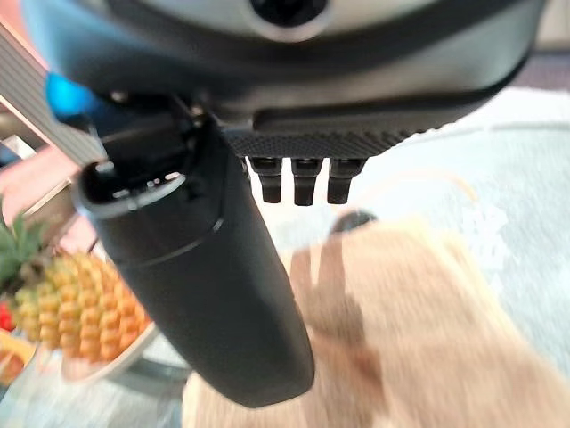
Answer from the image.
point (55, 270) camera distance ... 235 millimeters
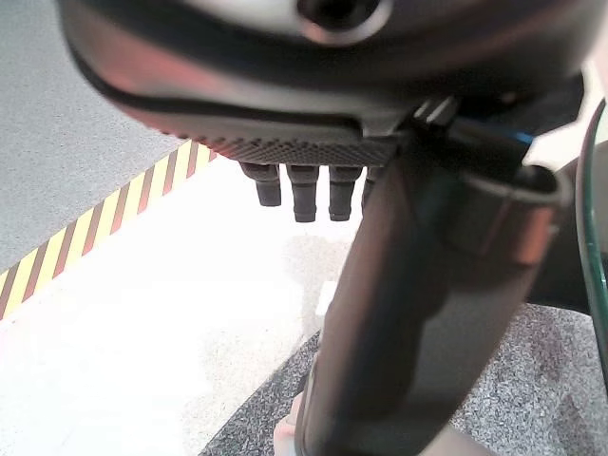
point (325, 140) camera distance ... 67 millimeters
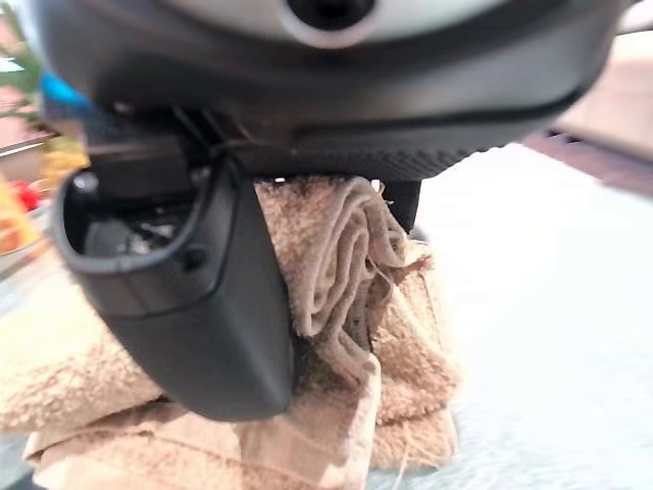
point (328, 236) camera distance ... 88 millimeters
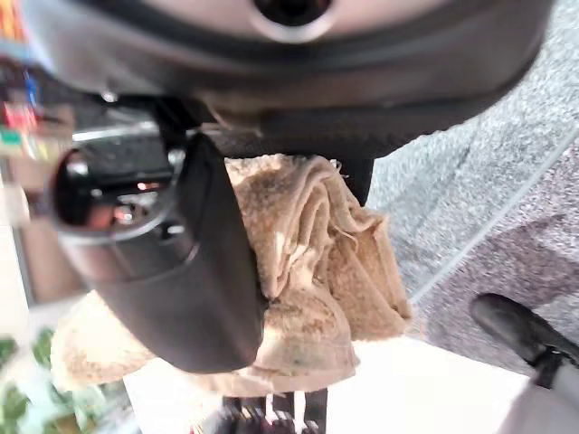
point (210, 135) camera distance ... 76 millimeters
